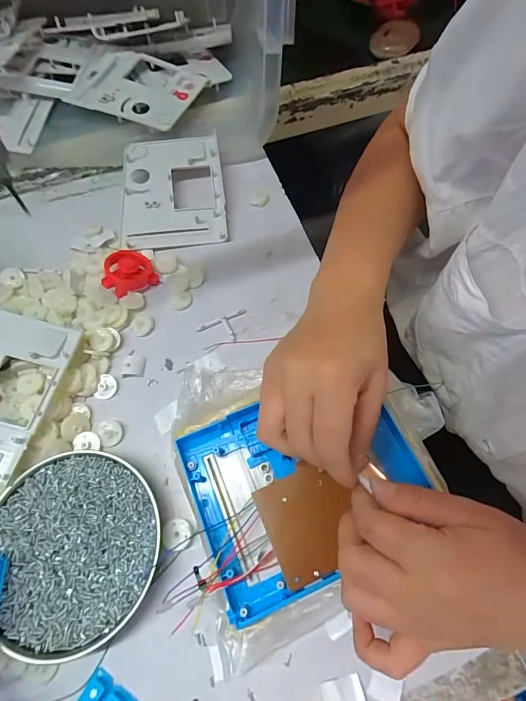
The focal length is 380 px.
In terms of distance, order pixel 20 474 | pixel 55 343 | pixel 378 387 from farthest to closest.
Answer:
pixel 55 343 > pixel 20 474 > pixel 378 387

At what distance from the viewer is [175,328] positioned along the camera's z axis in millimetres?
385

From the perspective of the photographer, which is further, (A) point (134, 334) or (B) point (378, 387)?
(A) point (134, 334)

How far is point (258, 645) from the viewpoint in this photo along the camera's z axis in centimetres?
25.0

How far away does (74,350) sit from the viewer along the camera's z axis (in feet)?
1.15

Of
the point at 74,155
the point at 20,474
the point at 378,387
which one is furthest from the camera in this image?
the point at 74,155

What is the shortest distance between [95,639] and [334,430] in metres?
0.23

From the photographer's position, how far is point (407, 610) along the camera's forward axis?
0.21m

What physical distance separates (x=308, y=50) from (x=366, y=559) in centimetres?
67.4

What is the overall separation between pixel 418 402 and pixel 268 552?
162 millimetres

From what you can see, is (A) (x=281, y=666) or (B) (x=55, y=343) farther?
(B) (x=55, y=343)

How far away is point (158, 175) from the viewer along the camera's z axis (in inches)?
17.59

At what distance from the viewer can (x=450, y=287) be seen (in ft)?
1.00

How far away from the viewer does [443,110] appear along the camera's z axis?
0.27 metres

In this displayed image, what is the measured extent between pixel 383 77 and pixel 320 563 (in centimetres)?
60.3

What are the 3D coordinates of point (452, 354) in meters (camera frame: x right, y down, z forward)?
(0.170, 0.003, 0.342)

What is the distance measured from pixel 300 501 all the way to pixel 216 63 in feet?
1.91

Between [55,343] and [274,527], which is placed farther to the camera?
[55,343]

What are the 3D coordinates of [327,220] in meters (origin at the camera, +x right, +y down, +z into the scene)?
(0.184, -0.371, 1.072)

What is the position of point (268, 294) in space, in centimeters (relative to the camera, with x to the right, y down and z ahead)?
(0.6, -6.0, 39.9)

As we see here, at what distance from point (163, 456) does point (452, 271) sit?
28.8cm

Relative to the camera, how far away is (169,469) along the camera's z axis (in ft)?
1.09

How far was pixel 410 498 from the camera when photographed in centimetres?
22.6
